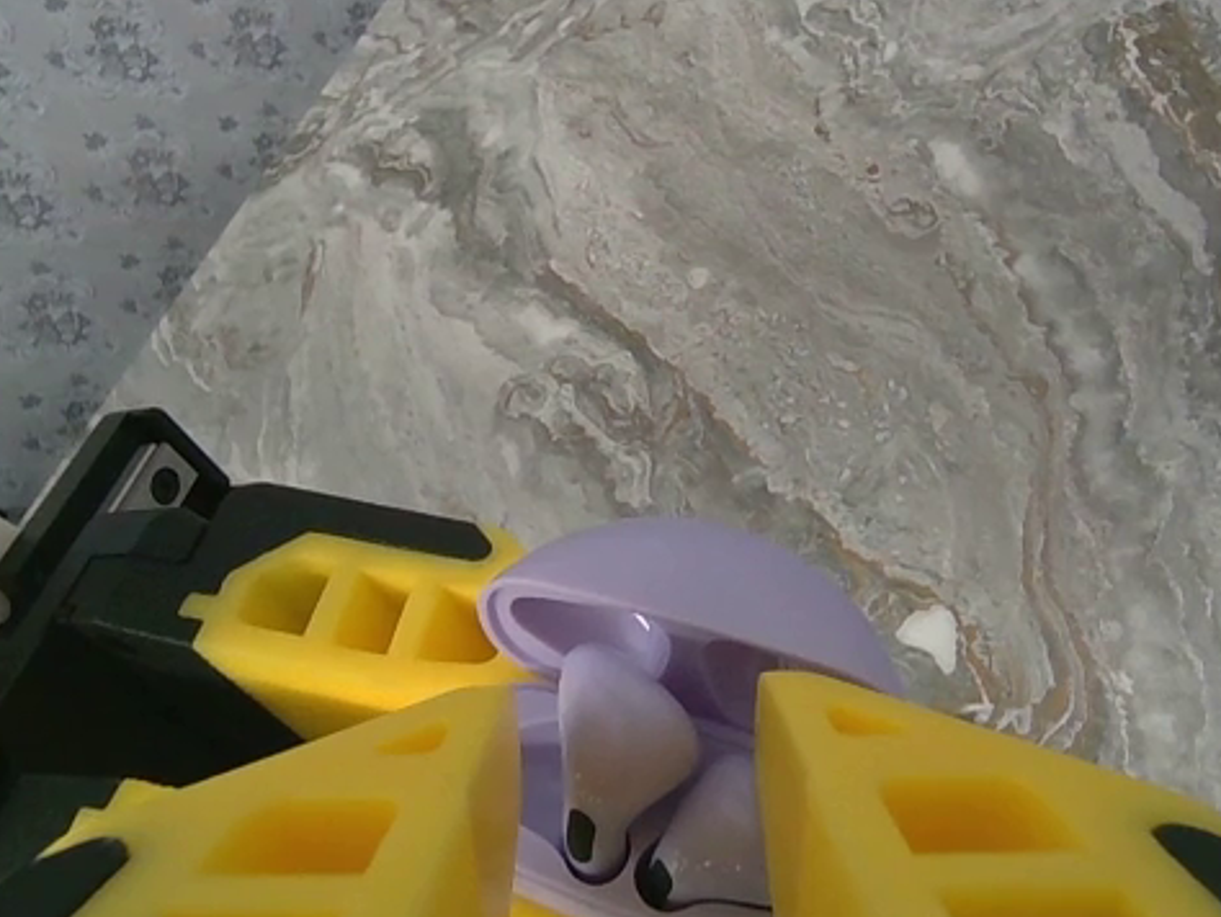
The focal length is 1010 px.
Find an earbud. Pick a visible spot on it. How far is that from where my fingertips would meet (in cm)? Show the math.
Where the fingertips would meet: pixel (635, 724), depth ≈ 9.3 cm
Earbud: pixel (629, 740), depth ≈ 9.7 cm
Ahead = object depth - fingertip depth = 9.7 - 9.3 = 0.4 cm
Right of the fingertips ≈ -0.1 cm
Down from the fingertips ≈ 0.3 cm
Straight-line distance = √(ahead² + right² + down²) = √(0.4² + (-0.1)² + 0.3²) = 0.5 cm
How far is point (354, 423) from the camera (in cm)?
51.7
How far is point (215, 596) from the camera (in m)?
0.130
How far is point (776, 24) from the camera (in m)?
0.476
